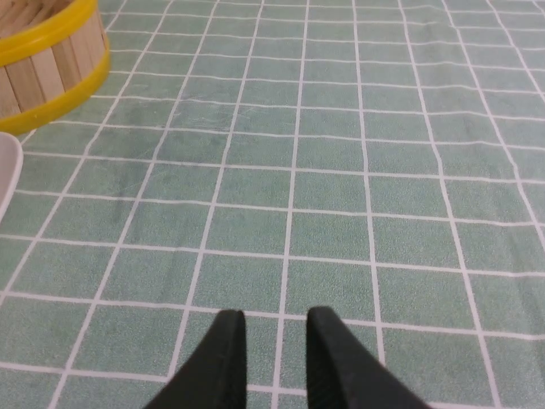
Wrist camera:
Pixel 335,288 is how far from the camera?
roughly 10.8 in
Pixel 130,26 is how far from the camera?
roughly 20.3 in
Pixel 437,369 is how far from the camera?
roughly 9.5 in
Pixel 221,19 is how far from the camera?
roughly 20.8 in
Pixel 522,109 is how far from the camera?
roughly 16.0 in
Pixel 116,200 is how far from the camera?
roughly 12.8 in
